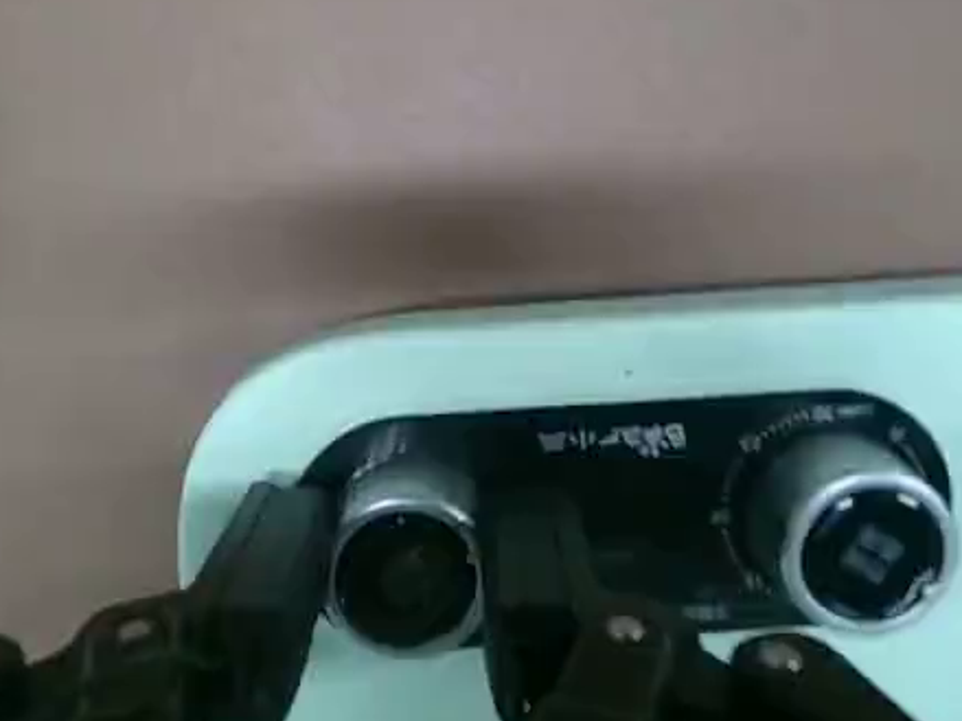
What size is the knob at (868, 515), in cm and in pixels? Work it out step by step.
Real size ≈ 3.3 cm
Edges: (788, 596), (915, 469)
Size in the image = sqrt((915 - 788)^2 + (596 - 469)^2) = 180 px
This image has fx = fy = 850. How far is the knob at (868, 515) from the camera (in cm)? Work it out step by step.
Distance from the camera = focal length * real size / size in the image = 850 * 3.3 / 180 = 15.6 cm
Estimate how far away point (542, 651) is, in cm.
10.8
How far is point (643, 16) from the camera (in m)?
0.21
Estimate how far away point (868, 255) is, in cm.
22.2
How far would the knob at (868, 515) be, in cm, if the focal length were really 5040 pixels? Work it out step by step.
Distance from the camera = focal length * real size / size in the image = 5040 * 3.3 / 180 = 92.4 cm
